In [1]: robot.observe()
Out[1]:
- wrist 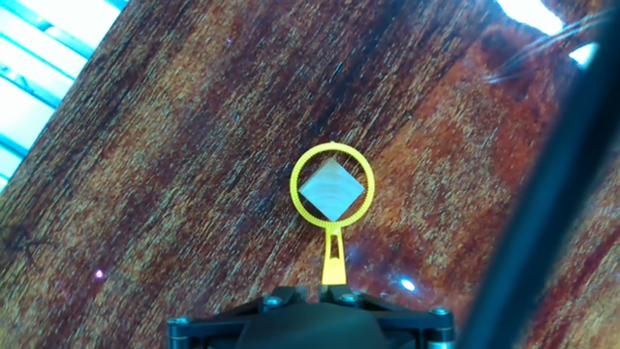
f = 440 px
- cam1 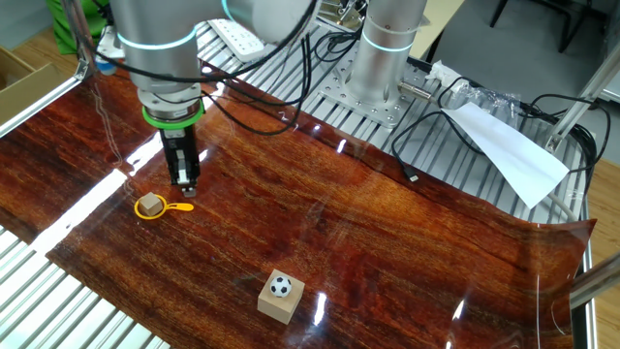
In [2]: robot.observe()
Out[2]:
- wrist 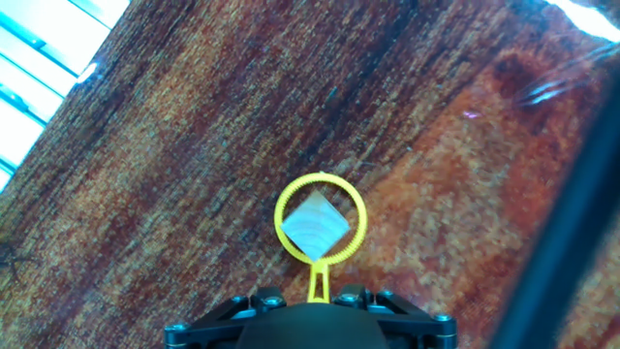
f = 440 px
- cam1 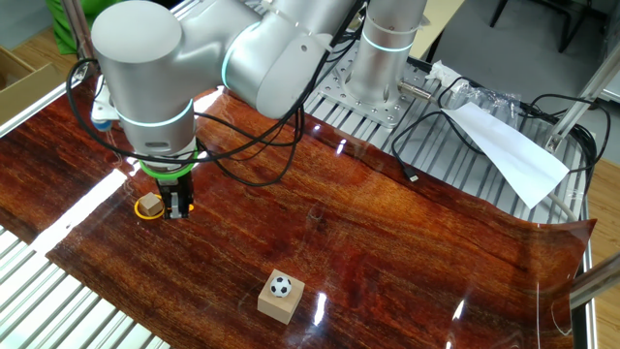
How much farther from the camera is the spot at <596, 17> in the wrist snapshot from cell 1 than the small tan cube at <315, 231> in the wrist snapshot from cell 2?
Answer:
6.8 cm.
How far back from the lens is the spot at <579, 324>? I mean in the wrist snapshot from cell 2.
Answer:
Around 29.0 cm.
